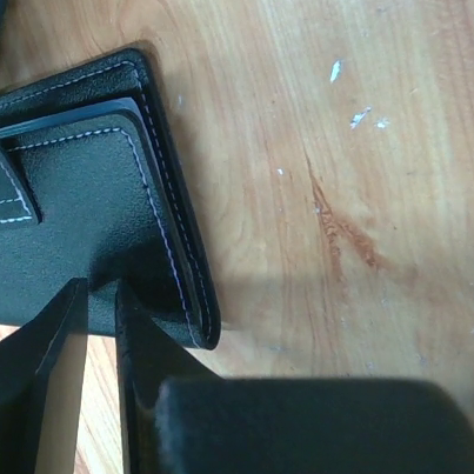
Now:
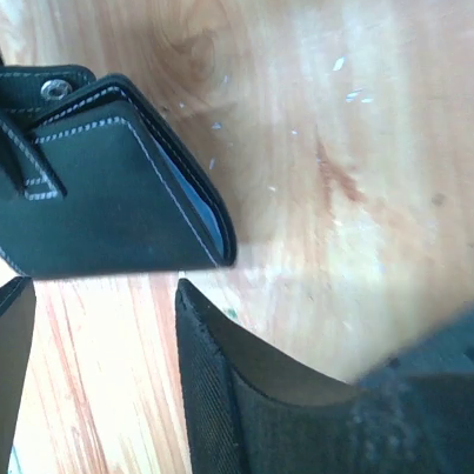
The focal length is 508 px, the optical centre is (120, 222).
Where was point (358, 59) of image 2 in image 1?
[363, 63]
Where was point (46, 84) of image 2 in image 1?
moved
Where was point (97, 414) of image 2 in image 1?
out of view
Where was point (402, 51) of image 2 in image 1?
[433, 47]
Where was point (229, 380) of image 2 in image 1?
on the gripper
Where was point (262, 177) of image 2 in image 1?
[244, 229]
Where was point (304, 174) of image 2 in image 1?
[299, 228]
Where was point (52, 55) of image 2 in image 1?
out of view
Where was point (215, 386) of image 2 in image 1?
on the gripper
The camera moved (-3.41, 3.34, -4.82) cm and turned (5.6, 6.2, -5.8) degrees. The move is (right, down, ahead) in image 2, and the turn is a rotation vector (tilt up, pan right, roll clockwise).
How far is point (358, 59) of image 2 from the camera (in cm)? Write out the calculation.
Same point in image 1: (363, 63)
Lens distortion: small
Corrected for the turn = (363, 63) rotated by (-5.6, -6.2, 5.8) degrees = (305, 143)
Parallax in y = 143 − 59 = 84 px
Pixels from centre = 143 − 222 = -79 px
Depth = (focal length × move down − pixels from centre × move ahead) ÷ parallax = (508 × 3.34 − (-79) × (-4.82)) ÷ 84 = (1696.72 − 380.78) ÷ 84 = 1315.94 ÷ 84 = 15.7 cm
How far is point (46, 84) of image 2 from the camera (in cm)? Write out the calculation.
Same point in image 1: it moved, so can't triangulate
Depth by eye ≈ 15.4 cm
